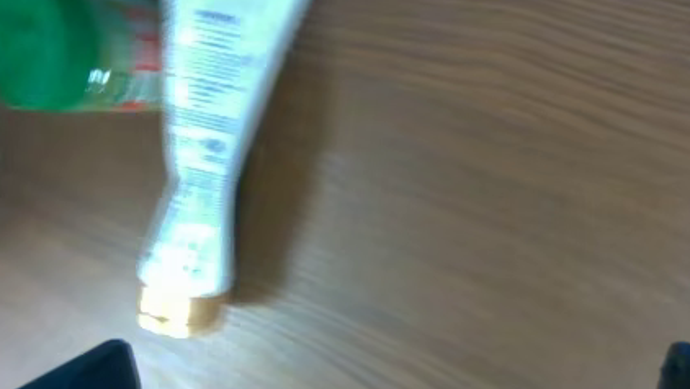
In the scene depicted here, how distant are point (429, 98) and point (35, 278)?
37.0 centimetres

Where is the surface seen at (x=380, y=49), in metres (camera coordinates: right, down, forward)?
(0.018, -0.072, 0.261)

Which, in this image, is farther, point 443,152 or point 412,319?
point 412,319

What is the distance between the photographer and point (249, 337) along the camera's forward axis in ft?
1.092

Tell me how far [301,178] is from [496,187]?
110 mm

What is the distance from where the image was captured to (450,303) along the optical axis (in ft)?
0.846

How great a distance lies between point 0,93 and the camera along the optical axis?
0.950 feet

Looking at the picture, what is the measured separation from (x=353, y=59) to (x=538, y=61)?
9.3 centimetres

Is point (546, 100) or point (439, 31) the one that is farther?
point (439, 31)

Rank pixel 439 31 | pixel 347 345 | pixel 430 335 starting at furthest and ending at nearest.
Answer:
pixel 347 345 → pixel 430 335 → pixel 439 31

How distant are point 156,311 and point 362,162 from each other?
0.460 feet

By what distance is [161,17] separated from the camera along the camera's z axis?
0.307 meters

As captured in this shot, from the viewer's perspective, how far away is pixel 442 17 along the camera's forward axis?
24.1 centimetres

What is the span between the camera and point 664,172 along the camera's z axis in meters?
0.200

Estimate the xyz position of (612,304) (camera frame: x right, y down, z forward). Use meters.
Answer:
(0.114, 0.047, 0.217)

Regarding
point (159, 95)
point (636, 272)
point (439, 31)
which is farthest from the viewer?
point (159, 95)

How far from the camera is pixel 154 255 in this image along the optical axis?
29.6 centimetres

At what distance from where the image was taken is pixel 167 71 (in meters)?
0.284

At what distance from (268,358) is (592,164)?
21.7cm

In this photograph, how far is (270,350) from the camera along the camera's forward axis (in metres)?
0.325

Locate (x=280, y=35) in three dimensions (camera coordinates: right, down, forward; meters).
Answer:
(-0.033, -0.083, 0.276)

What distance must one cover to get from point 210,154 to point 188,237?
46 mm

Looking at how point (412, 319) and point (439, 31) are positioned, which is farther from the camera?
point (412, 319)
